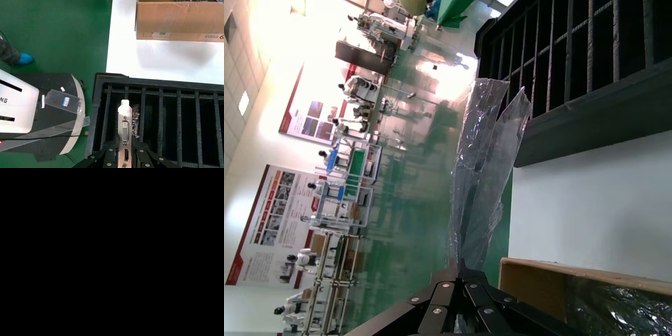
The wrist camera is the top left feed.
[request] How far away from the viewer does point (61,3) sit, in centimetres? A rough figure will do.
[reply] 156 centimetres.
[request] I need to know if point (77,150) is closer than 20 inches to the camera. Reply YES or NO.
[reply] NO.
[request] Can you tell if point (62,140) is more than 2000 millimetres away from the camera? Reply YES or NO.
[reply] NO.
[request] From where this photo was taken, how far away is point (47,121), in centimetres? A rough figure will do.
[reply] 94 centimetres.
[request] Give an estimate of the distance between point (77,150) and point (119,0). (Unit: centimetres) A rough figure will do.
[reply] 98 centimetres.
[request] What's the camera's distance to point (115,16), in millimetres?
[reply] 586 millimetres.
